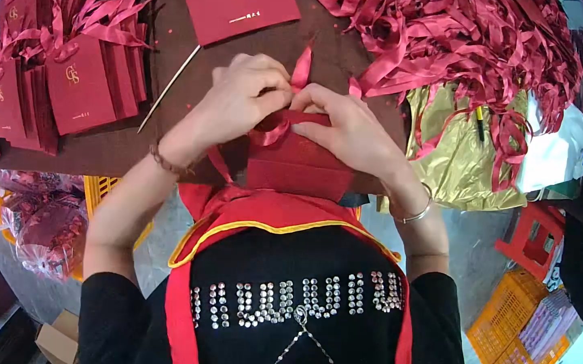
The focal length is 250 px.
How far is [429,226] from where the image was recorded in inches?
11.02

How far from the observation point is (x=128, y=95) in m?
0.278

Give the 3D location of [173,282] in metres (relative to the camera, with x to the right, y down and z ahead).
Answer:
(-0.091, 0.079, 0.168)

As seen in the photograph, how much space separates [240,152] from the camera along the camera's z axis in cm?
34.1

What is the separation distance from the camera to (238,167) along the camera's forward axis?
34.6cm

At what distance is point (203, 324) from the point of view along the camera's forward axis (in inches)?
5.63

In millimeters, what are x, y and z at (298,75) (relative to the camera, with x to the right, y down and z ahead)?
(12, -135, 295)

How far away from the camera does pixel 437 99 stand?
33.8cm

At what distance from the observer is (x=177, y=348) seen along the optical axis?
0.129 m

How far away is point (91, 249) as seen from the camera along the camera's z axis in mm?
215

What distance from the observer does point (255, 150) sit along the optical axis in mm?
304

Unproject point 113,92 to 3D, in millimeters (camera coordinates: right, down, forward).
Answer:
(-235, -127, 258)
